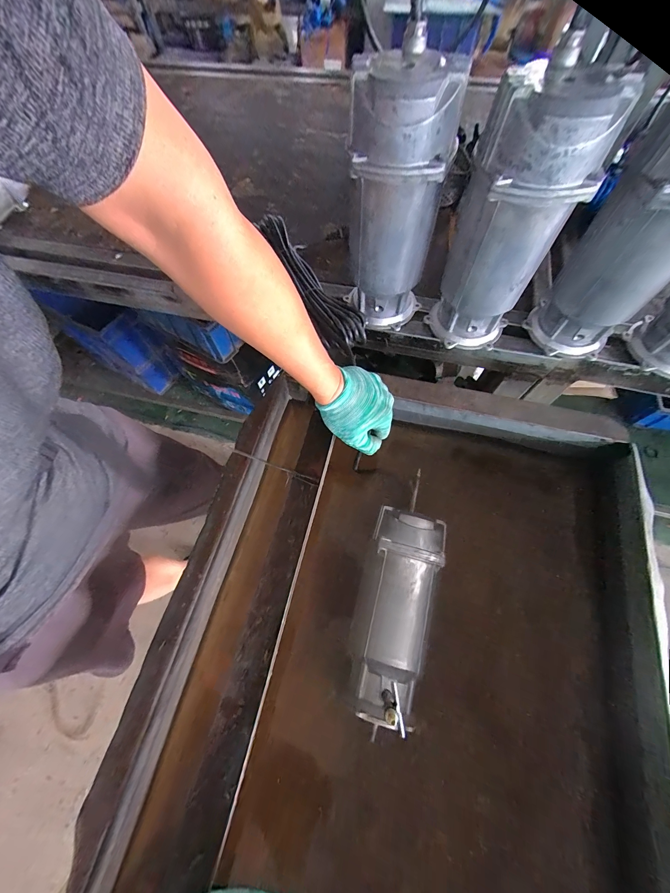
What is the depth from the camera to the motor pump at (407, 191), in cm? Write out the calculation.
Edges: (421, 17), (368, 327)
Physical span across the line of sight ≈ 45.4 cm
Span in the image = sqrt((421 - 368)^2 + (327 - 17)^2) = 314 px
Focal length ≈ 310 px
Depth = focal length * physical span / span in the image = 310 * 45.4 / 314 = 44.8 cm
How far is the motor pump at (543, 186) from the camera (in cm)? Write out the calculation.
Edges: (588, 32), (445, 347)
Physical span across the line of sight ≈ 46.8 cm
Span in the image = sqrt((588 - 445)^2 + (347 - 32)^2) = 346 px
Depth = focal length * physical span / span in the image = 310 * 46.8 / 346 = 41.9 cm
